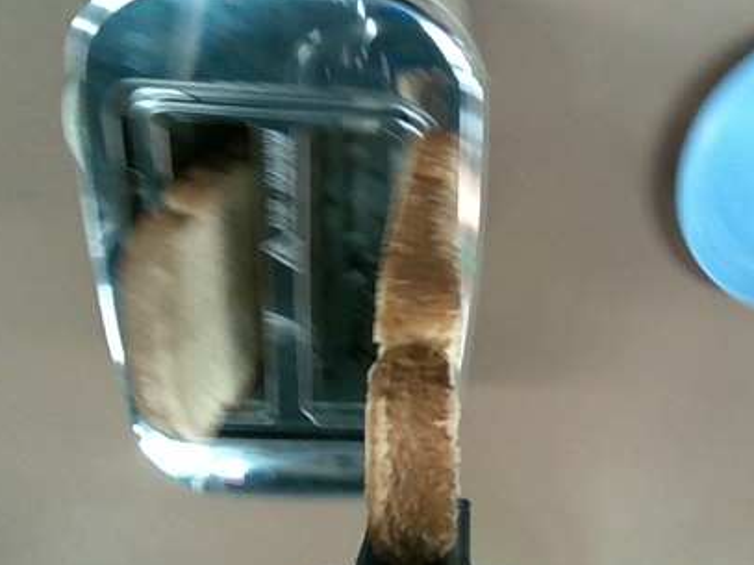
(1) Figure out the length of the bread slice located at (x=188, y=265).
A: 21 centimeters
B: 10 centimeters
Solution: B
